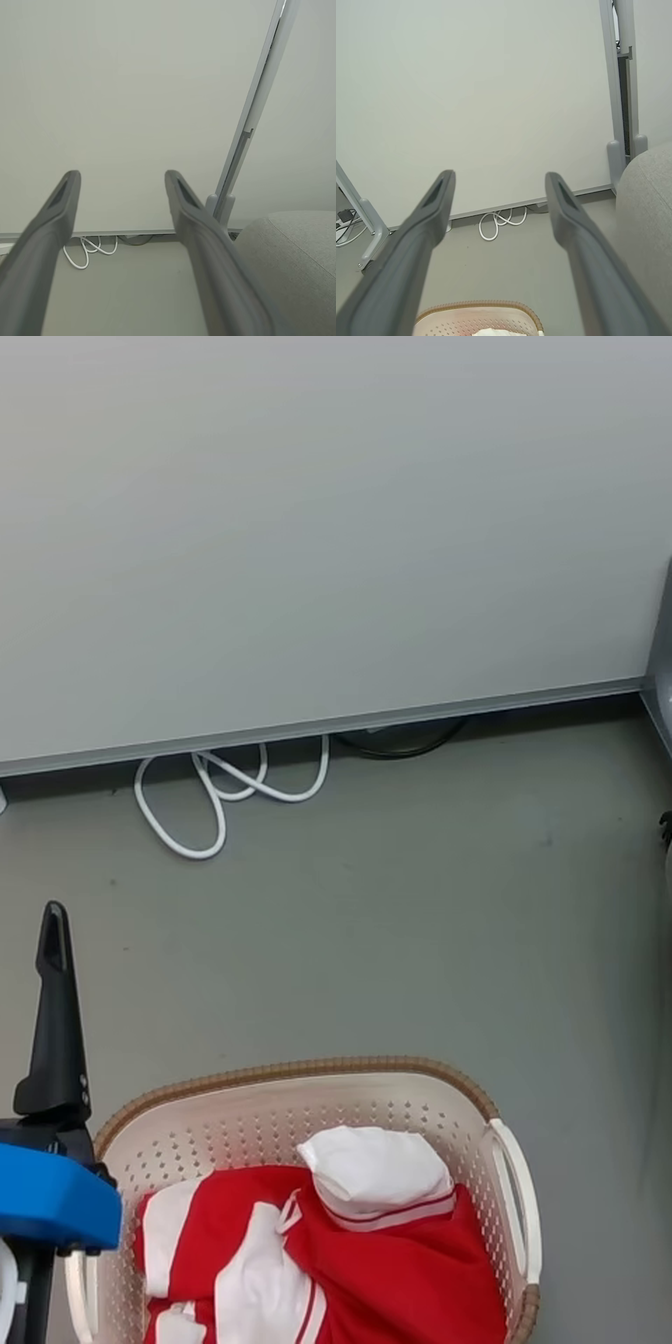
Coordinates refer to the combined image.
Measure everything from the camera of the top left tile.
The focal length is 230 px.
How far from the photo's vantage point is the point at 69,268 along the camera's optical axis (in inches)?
27.77

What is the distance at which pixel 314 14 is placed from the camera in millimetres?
714

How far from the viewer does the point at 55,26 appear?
1.619 ft

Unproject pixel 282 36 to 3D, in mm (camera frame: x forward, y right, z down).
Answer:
(715, 341, -393)

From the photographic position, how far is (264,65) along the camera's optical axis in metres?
0.75

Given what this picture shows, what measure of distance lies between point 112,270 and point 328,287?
0.57 m

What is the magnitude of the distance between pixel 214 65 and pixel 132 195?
0.47 metres

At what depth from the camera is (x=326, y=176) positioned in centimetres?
105.0

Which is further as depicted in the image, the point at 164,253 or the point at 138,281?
the point at 164,253

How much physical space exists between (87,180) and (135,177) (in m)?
0.15

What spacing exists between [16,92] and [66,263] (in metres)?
0.55

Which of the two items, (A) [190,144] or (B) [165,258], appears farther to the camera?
(B) [165,258]

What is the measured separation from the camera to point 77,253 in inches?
30.21

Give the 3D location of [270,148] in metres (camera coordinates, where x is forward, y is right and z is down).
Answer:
(0.886, 0.368, -0.073)

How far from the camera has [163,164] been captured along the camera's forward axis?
0.76 metres

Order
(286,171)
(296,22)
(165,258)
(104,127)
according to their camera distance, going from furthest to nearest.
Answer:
(286,171) → (165,258) → (296,22) → (104,127)

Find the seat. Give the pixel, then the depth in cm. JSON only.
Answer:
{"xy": [335, 261], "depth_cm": 48.2}

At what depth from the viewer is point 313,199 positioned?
1090mm
